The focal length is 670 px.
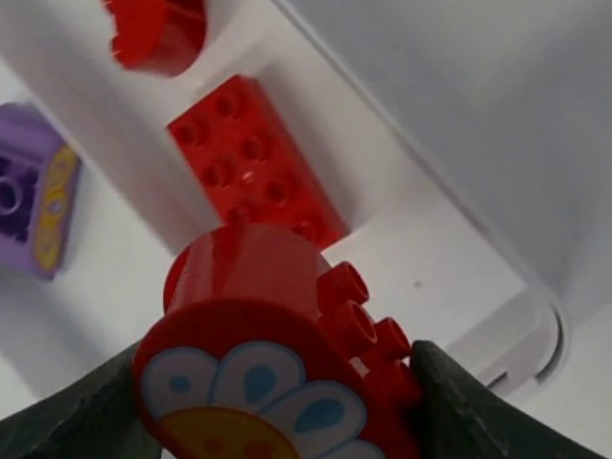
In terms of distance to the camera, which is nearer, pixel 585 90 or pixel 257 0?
pixel 585 90

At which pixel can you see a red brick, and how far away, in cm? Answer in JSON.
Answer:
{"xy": [255, 160], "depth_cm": 21.8}

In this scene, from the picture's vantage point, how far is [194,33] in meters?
0.233

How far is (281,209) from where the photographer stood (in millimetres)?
221

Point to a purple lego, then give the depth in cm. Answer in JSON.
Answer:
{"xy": [19, 192], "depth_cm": 24.4}

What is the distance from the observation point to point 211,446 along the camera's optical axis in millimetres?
123

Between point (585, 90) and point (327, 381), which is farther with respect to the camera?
point (585, 90)

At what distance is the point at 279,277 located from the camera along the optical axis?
120 millimetres

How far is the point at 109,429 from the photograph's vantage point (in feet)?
0.341

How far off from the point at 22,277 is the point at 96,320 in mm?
36

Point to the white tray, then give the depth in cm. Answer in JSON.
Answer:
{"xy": [526, 322], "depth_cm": 22.1}

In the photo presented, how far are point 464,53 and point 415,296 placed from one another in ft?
0.269

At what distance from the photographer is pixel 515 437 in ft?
0.289

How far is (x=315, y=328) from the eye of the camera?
0.366 ft

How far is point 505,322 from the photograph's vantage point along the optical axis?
223 millimetres

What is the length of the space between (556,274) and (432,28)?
0.089 meters

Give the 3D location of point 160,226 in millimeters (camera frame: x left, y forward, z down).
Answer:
(49, 229, -1)

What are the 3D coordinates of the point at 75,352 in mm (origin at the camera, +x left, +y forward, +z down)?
(94, 271, 50)

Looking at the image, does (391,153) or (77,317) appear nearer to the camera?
(391,153)

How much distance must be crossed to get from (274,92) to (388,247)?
0.067 metres
